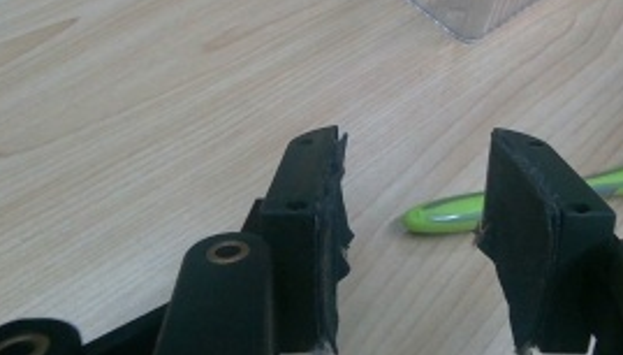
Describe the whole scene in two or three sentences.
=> Two black gripper jaws reach into view over a light wood-grain surface. A slim green and grey object with a rounded end lies on the surface, partly hidden behind the right jaw. Part of a clear plastic item shows at the top edge.
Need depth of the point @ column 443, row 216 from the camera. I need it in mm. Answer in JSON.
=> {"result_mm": 171}
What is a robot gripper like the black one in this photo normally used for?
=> It is used for grasping and holding objects.
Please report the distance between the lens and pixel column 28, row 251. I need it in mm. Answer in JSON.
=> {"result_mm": 182}
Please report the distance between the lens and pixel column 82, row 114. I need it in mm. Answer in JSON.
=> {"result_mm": 211}
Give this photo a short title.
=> Open black gripper above a wood-grain surface
